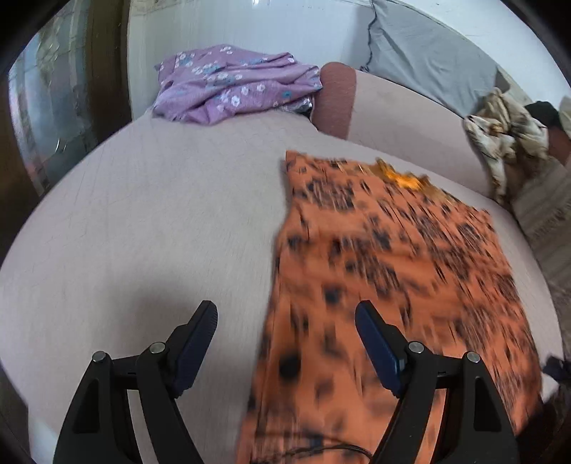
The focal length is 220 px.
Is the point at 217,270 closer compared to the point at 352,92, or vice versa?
the point at 217,270

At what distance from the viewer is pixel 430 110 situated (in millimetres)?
476

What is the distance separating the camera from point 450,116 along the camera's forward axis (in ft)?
1.549

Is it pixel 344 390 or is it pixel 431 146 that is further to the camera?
pixel 431 146

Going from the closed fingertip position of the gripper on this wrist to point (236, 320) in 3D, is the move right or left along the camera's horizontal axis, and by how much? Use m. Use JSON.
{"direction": "left", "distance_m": 0.044}

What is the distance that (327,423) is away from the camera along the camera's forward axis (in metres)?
0.123

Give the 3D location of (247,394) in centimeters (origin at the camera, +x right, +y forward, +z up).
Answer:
(-3.0, 14.4, -11.9)

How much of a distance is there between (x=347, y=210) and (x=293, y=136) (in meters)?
0.292

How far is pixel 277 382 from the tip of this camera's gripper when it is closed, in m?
0.069

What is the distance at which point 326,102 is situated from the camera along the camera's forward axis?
0.516 meters

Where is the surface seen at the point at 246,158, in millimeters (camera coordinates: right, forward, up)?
(-70, 374, 159)

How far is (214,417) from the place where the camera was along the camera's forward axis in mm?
128

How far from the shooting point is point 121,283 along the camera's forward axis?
7.29 inches

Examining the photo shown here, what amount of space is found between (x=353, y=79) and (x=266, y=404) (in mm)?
731

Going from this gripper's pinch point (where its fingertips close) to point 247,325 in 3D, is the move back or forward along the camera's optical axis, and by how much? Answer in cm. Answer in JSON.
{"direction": "forward", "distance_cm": 5.8}

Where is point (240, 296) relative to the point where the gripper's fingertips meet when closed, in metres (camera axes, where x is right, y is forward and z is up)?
(-0.042, 0.076, -0.015)

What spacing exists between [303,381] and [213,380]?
73 millimetres

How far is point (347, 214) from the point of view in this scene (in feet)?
0.919

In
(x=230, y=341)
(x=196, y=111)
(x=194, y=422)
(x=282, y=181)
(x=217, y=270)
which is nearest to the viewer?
(x=194, y=422)

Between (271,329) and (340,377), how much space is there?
7.0cm

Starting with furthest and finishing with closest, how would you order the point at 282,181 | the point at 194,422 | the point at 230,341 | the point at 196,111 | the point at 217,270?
the point at 196,111, the point at 282,181, the point at 217,270, the point at 230,341, the point at 194,422

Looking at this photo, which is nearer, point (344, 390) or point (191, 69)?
point (344, 390)

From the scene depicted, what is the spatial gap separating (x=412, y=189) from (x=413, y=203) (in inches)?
2.18

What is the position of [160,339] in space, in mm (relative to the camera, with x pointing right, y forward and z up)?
(-110, 160, -84)

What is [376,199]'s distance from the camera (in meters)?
0.319

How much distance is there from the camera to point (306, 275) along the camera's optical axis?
8.25 inches

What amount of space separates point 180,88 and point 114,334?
22.26 inches
